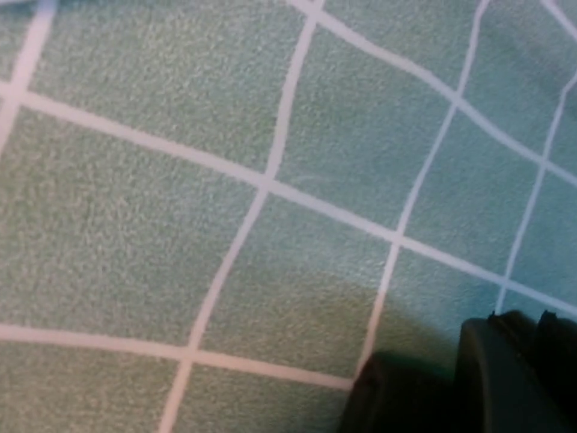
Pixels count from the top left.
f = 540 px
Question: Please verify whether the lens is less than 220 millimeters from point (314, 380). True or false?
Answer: true

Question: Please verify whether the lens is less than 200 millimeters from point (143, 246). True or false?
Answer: true

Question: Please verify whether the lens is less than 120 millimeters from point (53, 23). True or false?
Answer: true

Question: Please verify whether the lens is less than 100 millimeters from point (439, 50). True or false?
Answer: false

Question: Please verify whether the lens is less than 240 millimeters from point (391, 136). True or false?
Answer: true

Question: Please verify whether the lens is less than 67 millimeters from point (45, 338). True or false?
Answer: false

